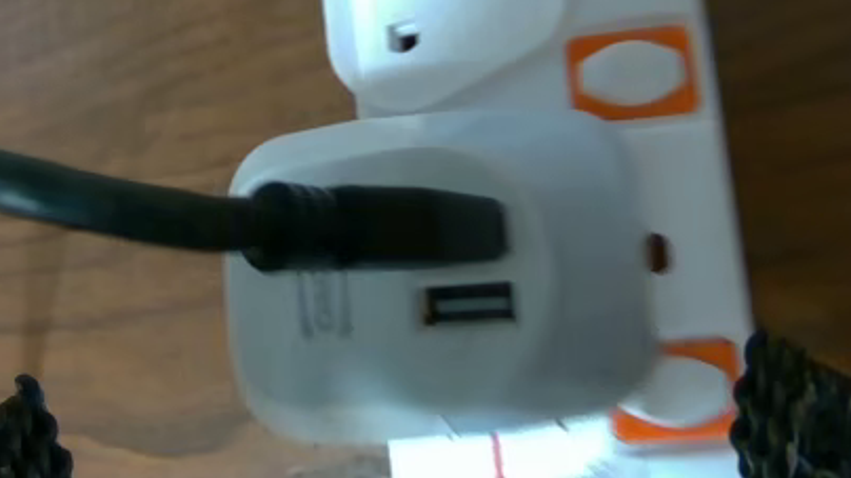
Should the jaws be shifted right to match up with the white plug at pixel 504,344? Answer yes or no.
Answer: yes
